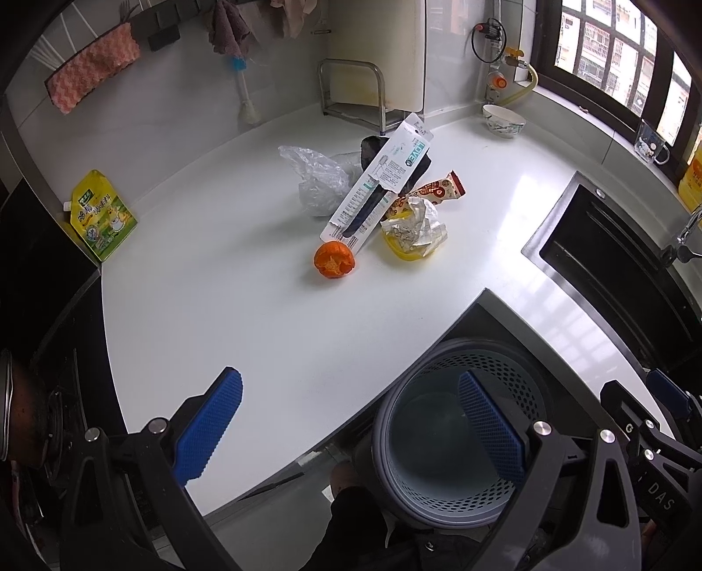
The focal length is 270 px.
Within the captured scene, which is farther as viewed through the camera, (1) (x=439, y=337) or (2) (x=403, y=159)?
(2) (x=403, y=159)

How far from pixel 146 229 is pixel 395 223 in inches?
19.09

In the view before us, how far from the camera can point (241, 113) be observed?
18.65 inches

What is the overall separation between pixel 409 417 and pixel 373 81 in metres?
0.699

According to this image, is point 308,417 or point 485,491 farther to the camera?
point 485,491

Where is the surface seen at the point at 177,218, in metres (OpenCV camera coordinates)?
(-0.335, -0.147, 0.424)

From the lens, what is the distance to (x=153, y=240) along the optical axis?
1.314 feet

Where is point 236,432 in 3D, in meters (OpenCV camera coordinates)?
(-0.120, 0.144, 0.235)

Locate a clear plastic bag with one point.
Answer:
[318,178]

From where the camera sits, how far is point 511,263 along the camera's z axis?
31.9cm

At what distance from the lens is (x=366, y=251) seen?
1.122 ft

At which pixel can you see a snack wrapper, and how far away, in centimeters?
[441,191], 32.6 centimeters

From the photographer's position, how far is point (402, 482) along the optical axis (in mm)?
322

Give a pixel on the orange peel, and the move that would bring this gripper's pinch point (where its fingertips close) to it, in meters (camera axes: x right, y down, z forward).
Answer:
(334,260), offset (-0.018, -0.073, 0.171)

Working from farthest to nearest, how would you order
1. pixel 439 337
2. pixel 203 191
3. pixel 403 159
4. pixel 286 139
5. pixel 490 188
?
1. pixel 286 139
2. pixel 203 191
3. pixel 490 188
4. pixel 403 159
5. pixel 439 337

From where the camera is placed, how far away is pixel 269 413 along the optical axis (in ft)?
0.806

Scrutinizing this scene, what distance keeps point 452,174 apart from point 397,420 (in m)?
0.471

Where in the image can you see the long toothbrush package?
[381, 185]

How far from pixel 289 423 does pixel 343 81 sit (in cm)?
66.4

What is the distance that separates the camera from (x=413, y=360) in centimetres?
26.6

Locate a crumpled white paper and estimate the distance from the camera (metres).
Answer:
(415, 224), 0.303 metres

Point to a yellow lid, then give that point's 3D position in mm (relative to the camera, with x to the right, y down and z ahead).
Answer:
(410, 255), at (73, -48, 319)

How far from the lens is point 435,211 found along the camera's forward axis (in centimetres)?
31.3
